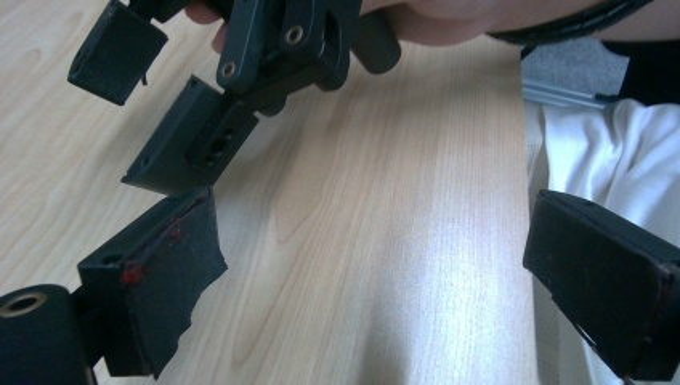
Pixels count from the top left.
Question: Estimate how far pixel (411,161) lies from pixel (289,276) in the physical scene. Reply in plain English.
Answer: It's about 9.8 centimetres.

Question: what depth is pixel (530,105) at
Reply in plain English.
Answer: 24.3 centimetres from the camera.

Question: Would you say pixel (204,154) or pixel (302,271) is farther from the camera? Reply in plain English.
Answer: Pixel (302,271) sits farther back.

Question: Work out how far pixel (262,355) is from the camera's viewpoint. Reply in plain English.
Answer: Close to 14.8 centimetres.

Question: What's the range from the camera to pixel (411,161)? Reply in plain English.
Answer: The depth is 20.8 centimetres.

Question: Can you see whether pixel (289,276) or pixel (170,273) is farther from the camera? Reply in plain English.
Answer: Looks like pixel (289,276).

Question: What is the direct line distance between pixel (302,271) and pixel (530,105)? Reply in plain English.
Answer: About 19.6 centimetres.

